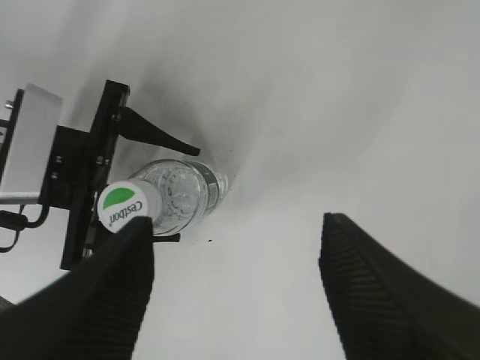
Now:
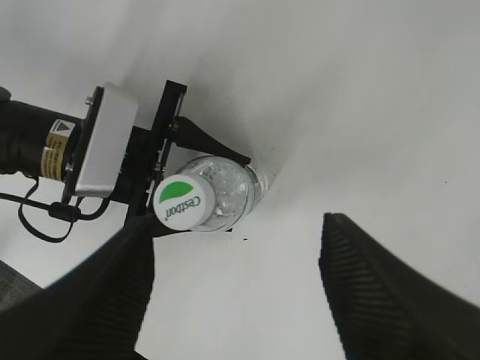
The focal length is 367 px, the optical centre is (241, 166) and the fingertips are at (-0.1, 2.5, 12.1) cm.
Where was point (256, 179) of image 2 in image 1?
[213, 179]
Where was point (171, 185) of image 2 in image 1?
[114, 191]
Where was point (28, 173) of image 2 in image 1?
out of view
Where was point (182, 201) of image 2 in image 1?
[125, 206]
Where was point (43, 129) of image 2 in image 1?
out of view
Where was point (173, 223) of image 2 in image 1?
[117, 228]
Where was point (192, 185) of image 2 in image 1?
[134, 190]
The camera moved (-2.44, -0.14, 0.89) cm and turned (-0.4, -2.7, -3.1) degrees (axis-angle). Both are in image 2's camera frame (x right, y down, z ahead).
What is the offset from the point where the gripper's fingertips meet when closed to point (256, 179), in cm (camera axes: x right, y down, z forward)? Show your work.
Match in image 1: (213, 179)
Lens distortion: small
Without the rotation = (213, 179) rotated by (0.4, 2.7, 3.1) degrees = (230, 175)
Parallax in x = 230 - 256 = -26 px
Pixels from centre = 230 - 241 = -11 px
Depth = (focal length * move right - pixels from centre * move ahead) / parallax = (367 * (-2.44) - (-11) * 0.89) / (-26) = (-895.48 - (-9.79)) / (-26) = -885.69 / (-26) = 34.1 cm
Right of the camera = (x - centre x) * depth / focal length = (256 - 241) * 34.1 / 367 = 1.4 cm
Down from the camera = (y - centre y) * depth / focal length = (179 - 166) * 34.1 / 367 = 1.2 cm
Offset = (right, down, depth) - fingertips = (1.4, 1.2, 34.1) - (-0.1, 2.5, 12.1) = (1.5, -1.3, 22.0) cm
Between the fingers? no
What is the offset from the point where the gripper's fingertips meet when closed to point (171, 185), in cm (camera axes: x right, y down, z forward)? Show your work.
Match in image 1: (114, 191)
Lens distortion: small
Without the rotation = (114, 191) rotated by (0.4, 2.7, 3.1) degrees = (132, 182)
Parallax in x = 132 - 171 = -39 px
Pixels from centre = 132 - 241 = -109 px
Depth = (focal length * move right - pixels from centre * move ahead) / parallax = (367 * (-2.44) - (-109) * 0.89) / (-39) = (-895.48 - (-97.01)) / (-39) = -798.47 / (-39) = 20.5 cm
Right of the camera = (x - centre x) * depth / focal length = (171 - 241) * 20.5 / 367 = -3.9 cm
Down from the camera = (y - centre y) * depth / focal length = (185 - 166) * 20.5 / 367 = 1.1 cm
Offset = (right, down, depth) - fingertips = (-3.9, 1.1, 20.5) - (-0.1, 2.5, 12.1) = (-3.8, -1.4, 8.4) cm
Between the fingers? no
